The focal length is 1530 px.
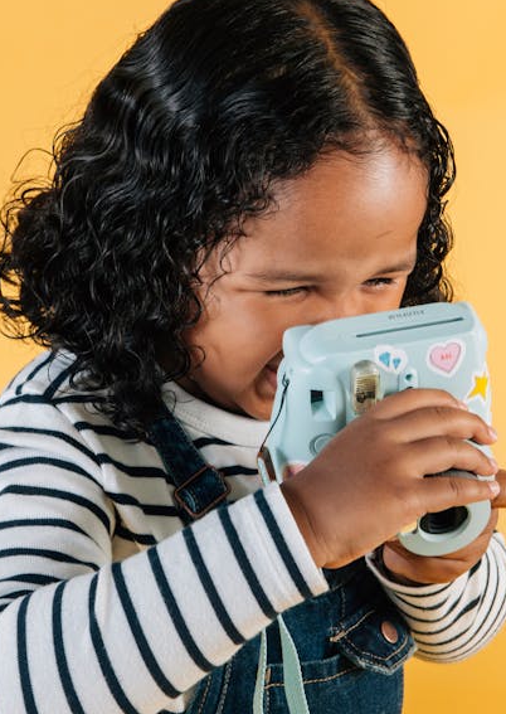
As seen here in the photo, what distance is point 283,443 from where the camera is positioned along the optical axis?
2.51 ft

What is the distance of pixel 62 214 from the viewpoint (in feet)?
3.01

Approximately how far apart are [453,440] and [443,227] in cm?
33

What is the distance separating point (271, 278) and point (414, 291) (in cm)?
22

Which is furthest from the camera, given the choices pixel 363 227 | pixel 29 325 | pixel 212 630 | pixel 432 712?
pixel 432 712

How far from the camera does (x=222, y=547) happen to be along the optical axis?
69 centimetres

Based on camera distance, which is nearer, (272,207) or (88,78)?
(272,207)

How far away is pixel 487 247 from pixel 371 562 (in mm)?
967

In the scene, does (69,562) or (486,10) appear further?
(486,10)

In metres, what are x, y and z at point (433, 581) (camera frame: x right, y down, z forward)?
(0.10, 0.13, 0.86)

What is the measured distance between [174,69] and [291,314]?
0.15 metres

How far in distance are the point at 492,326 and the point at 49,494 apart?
3.67 ft

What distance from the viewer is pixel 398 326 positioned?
2.49ft

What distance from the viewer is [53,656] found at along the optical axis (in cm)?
69

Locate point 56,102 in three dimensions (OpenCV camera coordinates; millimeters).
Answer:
(-237, -306, 1853)

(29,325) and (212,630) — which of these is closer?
(212,630)

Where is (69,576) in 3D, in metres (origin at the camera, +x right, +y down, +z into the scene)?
(-0.09, 0.11, 0.74)

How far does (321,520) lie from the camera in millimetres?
691

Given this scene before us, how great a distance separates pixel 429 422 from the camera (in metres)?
0.71

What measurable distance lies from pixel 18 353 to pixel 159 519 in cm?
104

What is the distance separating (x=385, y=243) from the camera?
82 centimetres

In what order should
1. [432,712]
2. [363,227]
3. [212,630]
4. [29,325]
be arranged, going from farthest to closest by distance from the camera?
[432,712]
[29,325]
[363,227]
[212,630]

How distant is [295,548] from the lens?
68cm
